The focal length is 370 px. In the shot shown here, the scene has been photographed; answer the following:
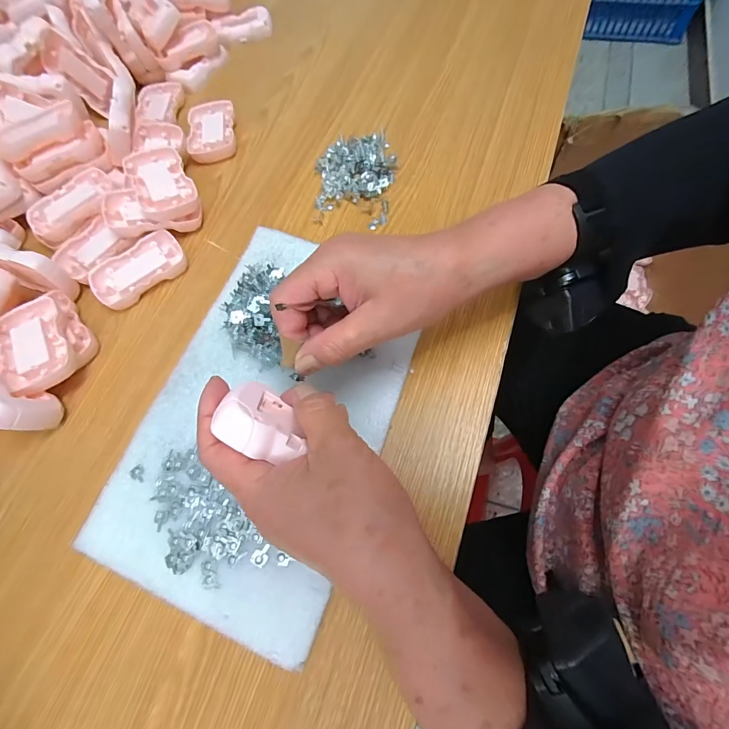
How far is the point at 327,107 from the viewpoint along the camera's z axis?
478 millimetres

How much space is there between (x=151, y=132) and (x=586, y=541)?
1.910ft

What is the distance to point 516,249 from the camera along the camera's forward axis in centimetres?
22.7

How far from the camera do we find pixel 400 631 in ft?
0.529

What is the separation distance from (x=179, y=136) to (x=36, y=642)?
479 mm

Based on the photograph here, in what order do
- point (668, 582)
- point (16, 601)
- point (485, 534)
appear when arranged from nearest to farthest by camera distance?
point (668, 582), point (16, 601), point (485, 534)

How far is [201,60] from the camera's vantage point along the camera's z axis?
0.506 meters

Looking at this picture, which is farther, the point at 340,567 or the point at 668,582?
the point at 668,582

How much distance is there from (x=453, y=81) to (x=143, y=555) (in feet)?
1.910

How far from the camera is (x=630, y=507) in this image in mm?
235

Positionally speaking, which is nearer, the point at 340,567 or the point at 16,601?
the point at 340,567

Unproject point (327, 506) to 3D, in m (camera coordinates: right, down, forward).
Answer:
(-0.017, 0.064, 0.170)

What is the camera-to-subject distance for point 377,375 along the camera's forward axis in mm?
297

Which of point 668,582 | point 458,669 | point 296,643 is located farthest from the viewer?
point 296,643

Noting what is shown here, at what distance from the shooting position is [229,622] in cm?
23.8

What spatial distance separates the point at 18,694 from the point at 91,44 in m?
0.677

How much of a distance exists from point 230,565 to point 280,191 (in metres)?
0.361

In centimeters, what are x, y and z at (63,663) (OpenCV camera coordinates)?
(-20.0, 19.9, 24.9)

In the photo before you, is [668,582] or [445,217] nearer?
[668,582]

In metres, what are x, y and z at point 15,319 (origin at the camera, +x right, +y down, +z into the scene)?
(-0.313, -0.041, 0.336)

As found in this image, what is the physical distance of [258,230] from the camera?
37.0 cm

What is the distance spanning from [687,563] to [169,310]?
42.1 cm

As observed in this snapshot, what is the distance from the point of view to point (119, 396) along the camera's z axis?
1.063 ft
